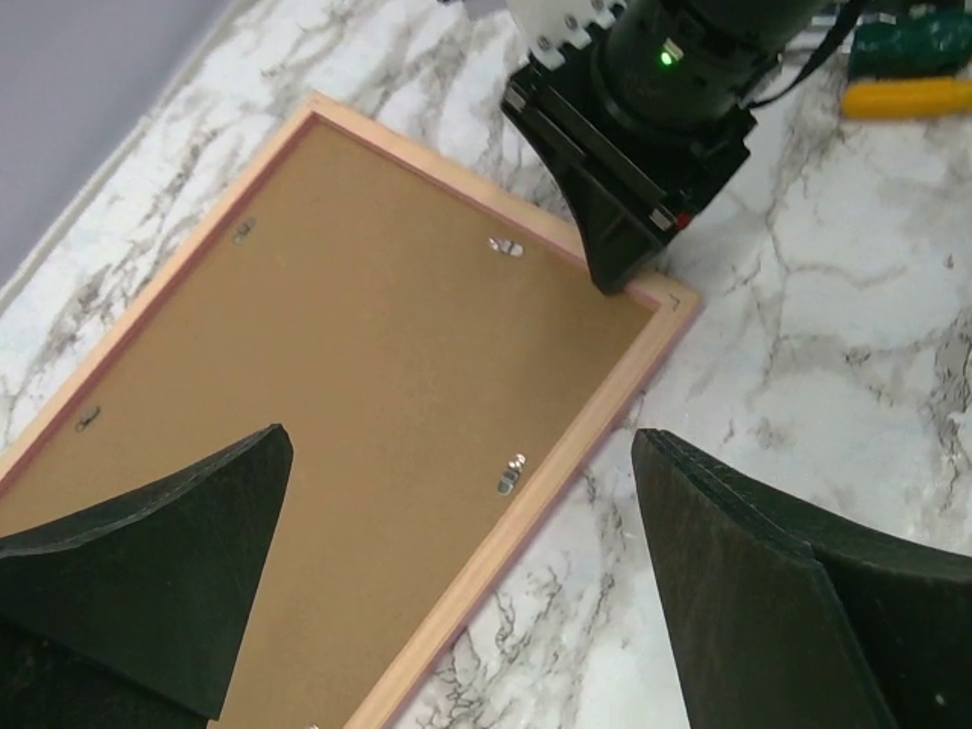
Ignoring sideways offset, the yellow tool handle is ahead of the fingertips along the tool axis by 9.5 in.
Distance from the claw tips to the small metal clip at (514, 470) is estimated at 7.1 in.
The brown backing board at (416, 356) is positioned to the gripper's left.
With the gripper as reference, the yellow tool handle sits to the right.
